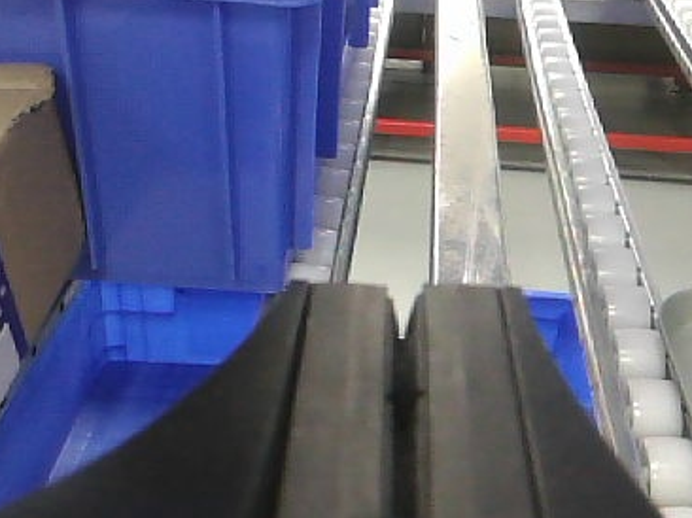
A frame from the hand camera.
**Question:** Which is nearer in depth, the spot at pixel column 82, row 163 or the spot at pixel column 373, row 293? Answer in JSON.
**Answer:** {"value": "spot at pixel column 373, row 293"}

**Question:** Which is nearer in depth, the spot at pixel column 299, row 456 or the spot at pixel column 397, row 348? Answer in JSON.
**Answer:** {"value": "spot at pixel column 299, row 456"}

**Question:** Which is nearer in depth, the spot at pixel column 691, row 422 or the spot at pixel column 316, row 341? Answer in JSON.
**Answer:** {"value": "spot at pixel column 316, row 341"}

